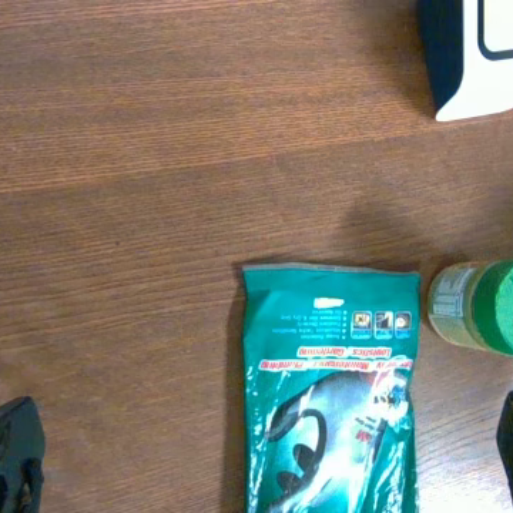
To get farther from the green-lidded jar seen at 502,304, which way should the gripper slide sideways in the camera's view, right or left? left
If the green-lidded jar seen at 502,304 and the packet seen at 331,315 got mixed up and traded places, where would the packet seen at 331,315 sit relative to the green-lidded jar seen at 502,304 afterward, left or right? right
